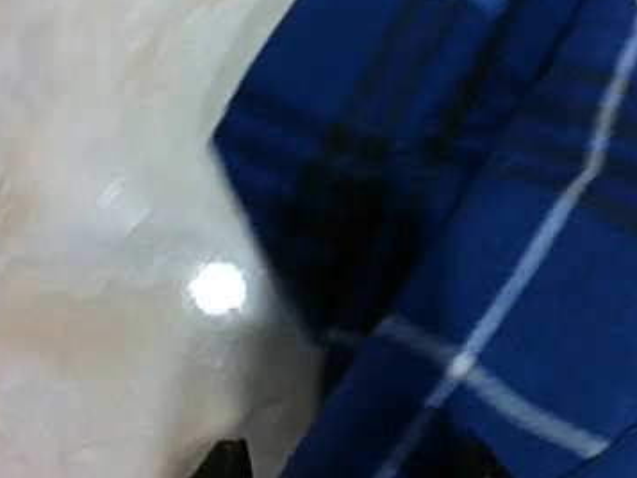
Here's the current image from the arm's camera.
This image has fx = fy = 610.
If you stretched a string from pixel (243, 370) straight to pixel (566, 63), how long would it be? Answer in cm. No need to be exact. Use a full sentence. -> The Euclidean distance from pixel (243, 370) to pixel (566, 63) measures 10 centimeters.
Depth-wise, pixel (630, 214) or pixel (373, 311): which comes first? Use a full sentence. -> In the depth comparison of pixel (630, 214) and pixel (373, 311), the closer one is pixel (630, 214).
is pixel (512, 268) nearer to camera compared to pixel (225, 191) -> yes
How far is pixel (461, 279) from where the picture was taken? Answer in cm. No need to be exact. Use a full sentence. -> Along the camera's viewing axis, pixel (461, 279) is 10 centimeters out.
